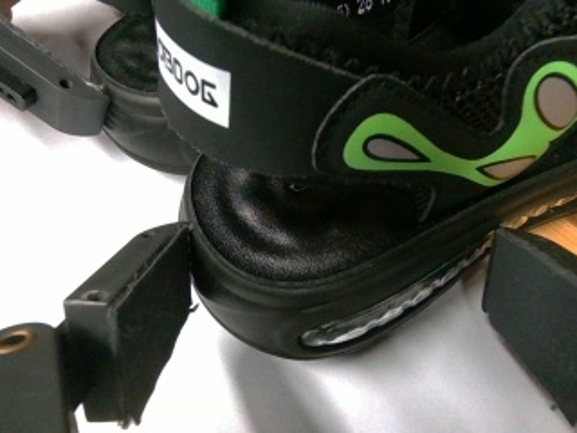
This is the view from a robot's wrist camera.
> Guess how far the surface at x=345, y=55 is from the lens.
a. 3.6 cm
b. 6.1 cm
b
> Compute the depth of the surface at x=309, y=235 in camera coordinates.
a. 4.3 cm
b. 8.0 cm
b
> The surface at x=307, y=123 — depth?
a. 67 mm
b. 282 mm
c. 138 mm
a
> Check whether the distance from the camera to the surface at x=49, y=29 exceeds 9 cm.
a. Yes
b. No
a
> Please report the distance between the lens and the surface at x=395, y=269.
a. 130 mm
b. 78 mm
b
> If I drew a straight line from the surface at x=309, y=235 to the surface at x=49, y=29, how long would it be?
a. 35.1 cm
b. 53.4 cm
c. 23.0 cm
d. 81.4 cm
c
